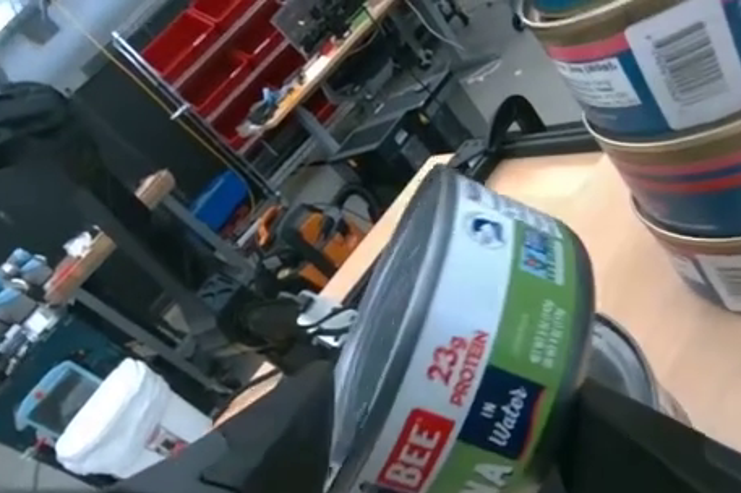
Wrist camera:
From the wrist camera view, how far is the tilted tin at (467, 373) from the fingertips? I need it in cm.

2.5

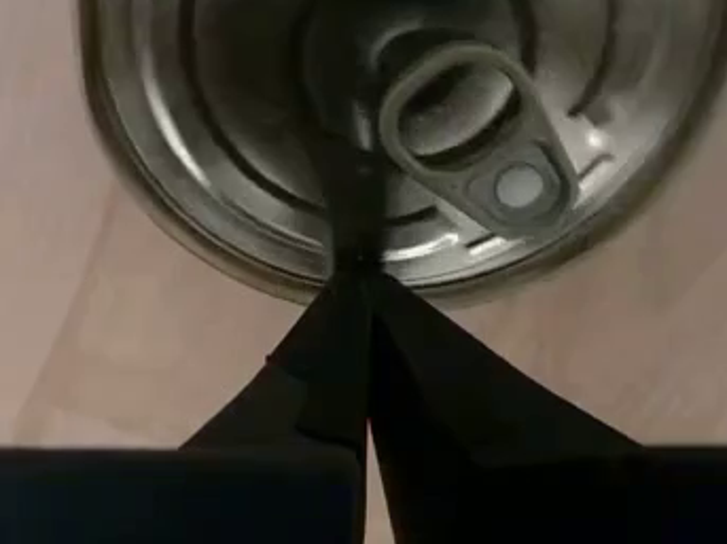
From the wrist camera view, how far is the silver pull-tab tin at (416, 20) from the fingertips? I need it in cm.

6.0

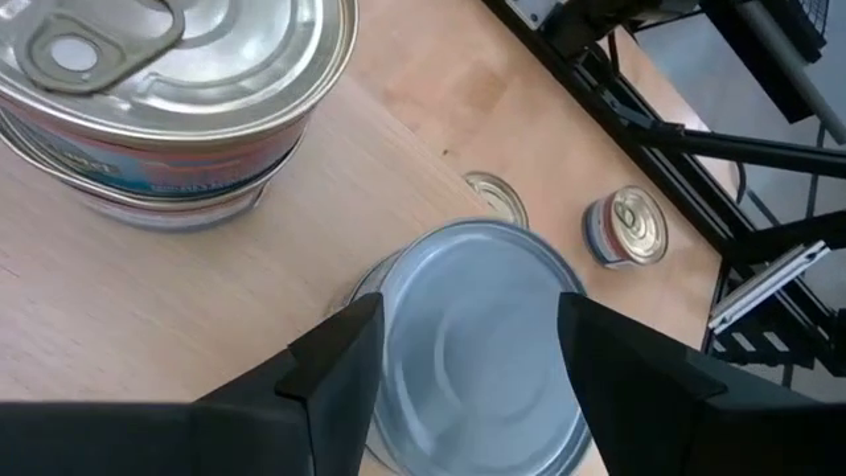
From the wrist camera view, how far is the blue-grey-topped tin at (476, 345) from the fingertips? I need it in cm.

2.0

